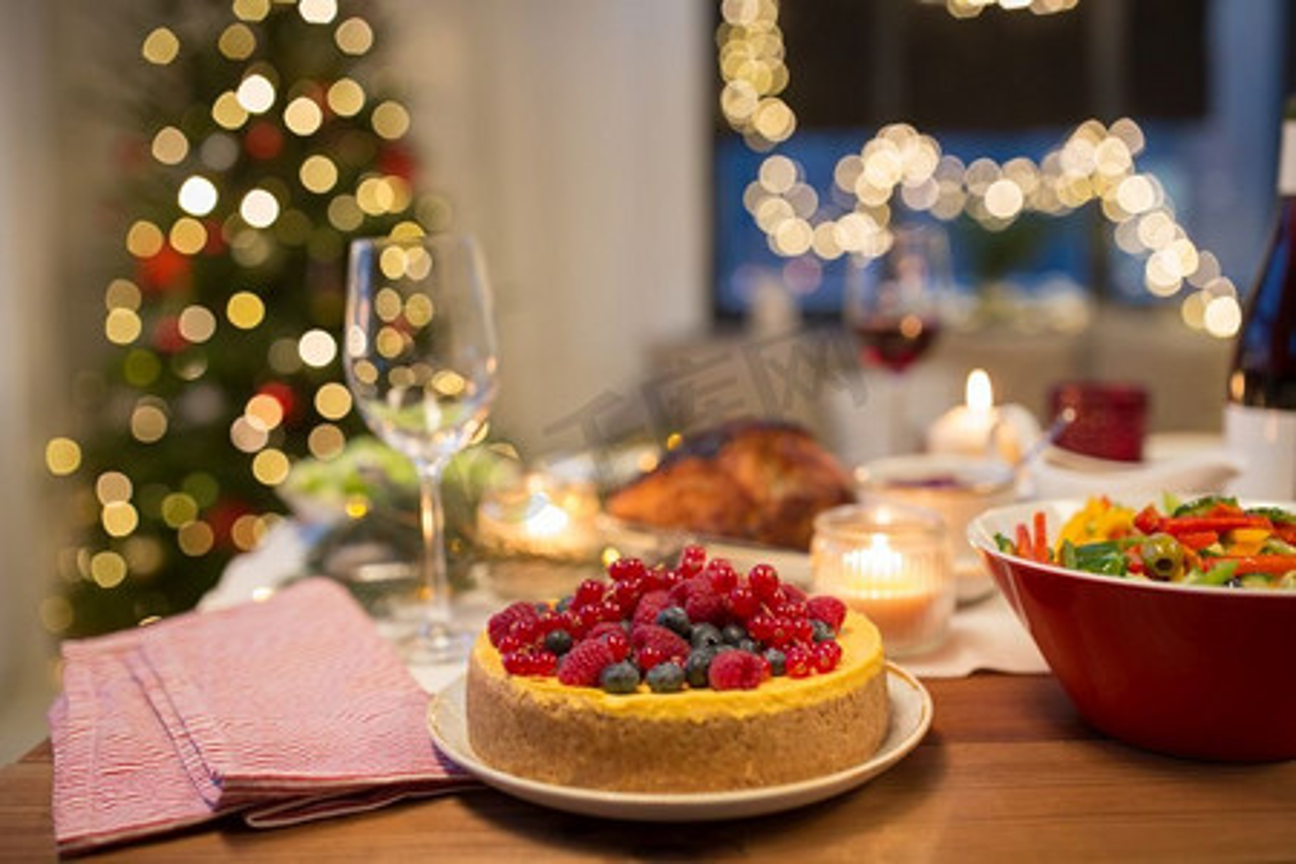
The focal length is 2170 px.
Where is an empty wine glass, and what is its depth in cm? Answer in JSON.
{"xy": [424, 384], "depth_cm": 125.8}
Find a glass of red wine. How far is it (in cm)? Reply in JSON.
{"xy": [900, 312], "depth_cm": 183.5}
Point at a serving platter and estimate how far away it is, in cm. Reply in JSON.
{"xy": [689, 802], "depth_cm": 97.3}
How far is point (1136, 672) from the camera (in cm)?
105.0
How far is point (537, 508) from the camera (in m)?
1.399
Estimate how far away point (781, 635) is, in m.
1.033
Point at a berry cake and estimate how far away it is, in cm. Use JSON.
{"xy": [678, 684], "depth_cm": 99.7}
